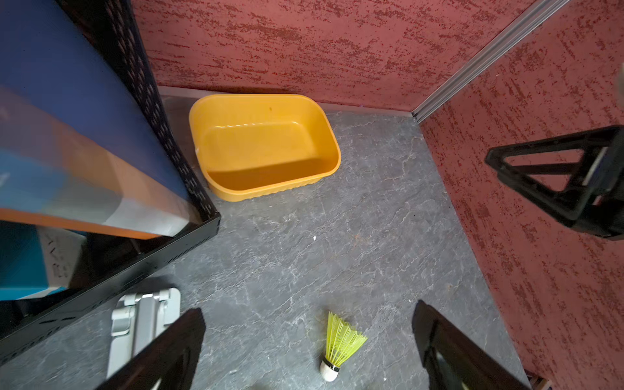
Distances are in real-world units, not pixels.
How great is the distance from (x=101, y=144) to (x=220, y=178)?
22.0 cm

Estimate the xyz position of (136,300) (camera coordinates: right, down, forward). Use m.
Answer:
(-0.202, 0.117, 0.256)

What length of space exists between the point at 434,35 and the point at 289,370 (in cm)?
65.9

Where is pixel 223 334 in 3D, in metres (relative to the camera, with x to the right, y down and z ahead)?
(-0.117, 0.180, 0.299)

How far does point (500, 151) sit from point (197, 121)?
0.39 m

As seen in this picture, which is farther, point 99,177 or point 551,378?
point 551,378

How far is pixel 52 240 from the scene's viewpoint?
201 millimetres

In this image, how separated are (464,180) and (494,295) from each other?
30.9 cm

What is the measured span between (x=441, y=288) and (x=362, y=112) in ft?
1.47

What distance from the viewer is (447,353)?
74 millimetres

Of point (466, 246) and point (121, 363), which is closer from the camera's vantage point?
point (121, 363)

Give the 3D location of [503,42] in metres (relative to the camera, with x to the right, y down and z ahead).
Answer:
(0.465, -0.339, 0.523)

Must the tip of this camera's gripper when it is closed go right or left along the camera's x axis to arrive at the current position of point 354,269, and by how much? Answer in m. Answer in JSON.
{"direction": "right", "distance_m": 0.086}

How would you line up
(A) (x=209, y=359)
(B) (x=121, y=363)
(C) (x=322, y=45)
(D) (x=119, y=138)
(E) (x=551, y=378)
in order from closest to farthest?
1. (D) (x=119, y=138)
2. (B) (x=121, y=363)
3. (A) (x=209, y=359)
4. (C) (x=322, y=45)
5. (E) (x=551, y=378)

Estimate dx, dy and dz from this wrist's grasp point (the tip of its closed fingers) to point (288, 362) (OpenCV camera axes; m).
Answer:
(-0.031, 0.181, 0.224)

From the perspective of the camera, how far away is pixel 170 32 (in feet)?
1.10

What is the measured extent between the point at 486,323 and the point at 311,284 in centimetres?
45.3

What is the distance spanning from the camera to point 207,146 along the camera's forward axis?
384mm

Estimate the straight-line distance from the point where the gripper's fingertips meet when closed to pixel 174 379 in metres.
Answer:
0.05

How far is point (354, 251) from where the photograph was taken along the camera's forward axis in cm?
43.2

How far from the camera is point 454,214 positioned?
1.982 feet

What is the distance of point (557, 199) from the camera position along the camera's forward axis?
6.68 inches

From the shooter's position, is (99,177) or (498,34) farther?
(498,34)

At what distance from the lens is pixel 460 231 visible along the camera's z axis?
0.59 m

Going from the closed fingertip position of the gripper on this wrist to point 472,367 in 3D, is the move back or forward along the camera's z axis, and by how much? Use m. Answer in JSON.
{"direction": "back", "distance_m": 0.032}

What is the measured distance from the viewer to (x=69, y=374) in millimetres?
233

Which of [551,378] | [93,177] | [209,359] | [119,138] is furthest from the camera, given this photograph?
[551,378]
